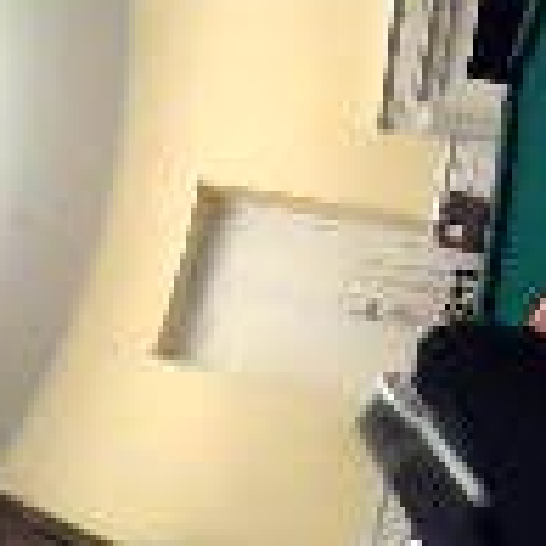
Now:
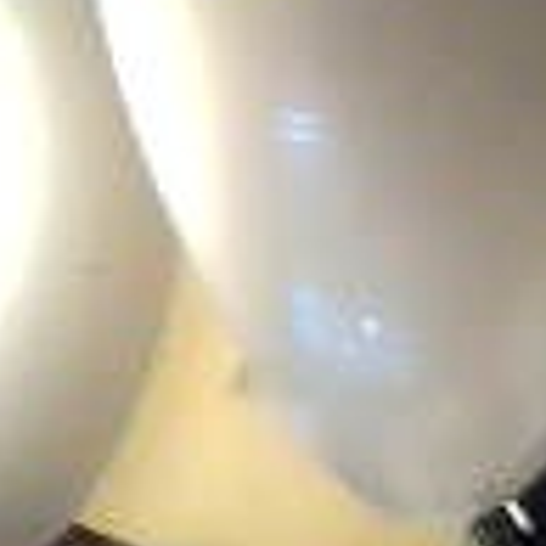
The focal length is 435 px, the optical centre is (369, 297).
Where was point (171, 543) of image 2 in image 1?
[83, 507]
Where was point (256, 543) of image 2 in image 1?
[170, 508]
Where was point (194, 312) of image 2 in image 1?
[115, 271]
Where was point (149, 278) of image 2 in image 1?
[71, 233]
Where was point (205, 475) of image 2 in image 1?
[120, 439]
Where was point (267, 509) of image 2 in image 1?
[182, 474]
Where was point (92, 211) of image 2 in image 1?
[19, 158]
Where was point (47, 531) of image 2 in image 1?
out of view
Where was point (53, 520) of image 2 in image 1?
out of view
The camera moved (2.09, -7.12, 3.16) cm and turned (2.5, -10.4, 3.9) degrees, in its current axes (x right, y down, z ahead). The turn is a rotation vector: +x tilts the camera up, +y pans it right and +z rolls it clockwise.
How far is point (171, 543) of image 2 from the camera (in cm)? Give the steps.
Match in image 1: (83, 507)
Lens distortion: too large to triangulate
Depth ≈ 266.9 cm
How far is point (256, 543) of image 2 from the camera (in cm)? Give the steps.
Match in image 1: (170, 508)
Lens distortion: too large to triangulate
Depth ≈ 266.4 cm
